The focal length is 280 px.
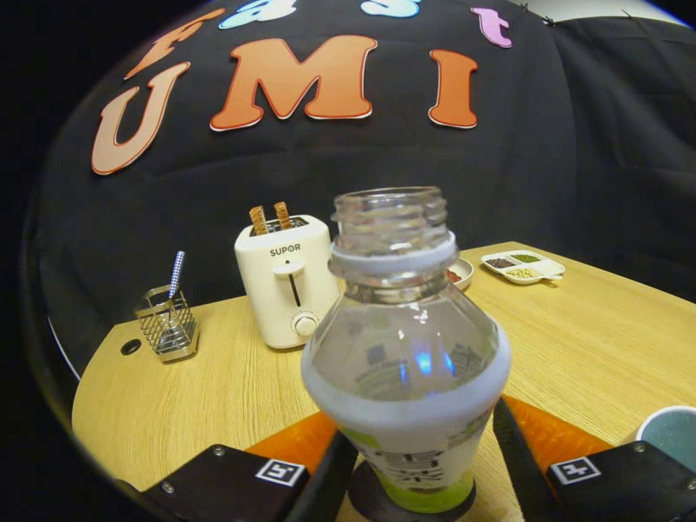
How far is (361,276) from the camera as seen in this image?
7.8 cm

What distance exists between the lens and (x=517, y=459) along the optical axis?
0.221ft

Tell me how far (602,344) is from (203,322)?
0.629 metres

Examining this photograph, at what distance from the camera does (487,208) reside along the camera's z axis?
0.742 metres

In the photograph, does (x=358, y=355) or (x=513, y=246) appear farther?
(x=513, y=246)

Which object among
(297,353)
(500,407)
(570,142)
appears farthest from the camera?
(570,142)

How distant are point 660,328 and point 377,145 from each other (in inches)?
28.56

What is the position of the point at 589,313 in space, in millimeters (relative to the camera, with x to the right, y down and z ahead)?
(393, 95, 336)

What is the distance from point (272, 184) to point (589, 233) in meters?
1.137

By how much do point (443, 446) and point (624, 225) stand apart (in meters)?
1.167

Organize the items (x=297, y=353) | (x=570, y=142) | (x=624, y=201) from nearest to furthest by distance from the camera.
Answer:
(x=297, y=353) < (x=624, y=201) < (x=570, y=142)

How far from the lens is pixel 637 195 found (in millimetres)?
592

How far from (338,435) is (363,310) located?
71 millimetres

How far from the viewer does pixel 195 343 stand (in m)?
0.359

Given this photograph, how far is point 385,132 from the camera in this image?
23.36 inches

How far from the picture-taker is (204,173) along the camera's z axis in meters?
0.502

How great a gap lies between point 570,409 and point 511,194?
77.1cm

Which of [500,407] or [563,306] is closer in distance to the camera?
[500,407]

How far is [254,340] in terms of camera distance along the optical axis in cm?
36.7

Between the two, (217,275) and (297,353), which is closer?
(297,353)

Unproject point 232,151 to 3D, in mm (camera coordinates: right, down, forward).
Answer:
(-251, -252, 507)

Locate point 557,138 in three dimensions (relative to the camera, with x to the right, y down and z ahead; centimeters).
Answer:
(72.7, -57.3, 76.1)

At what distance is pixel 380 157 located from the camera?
1.992 feet
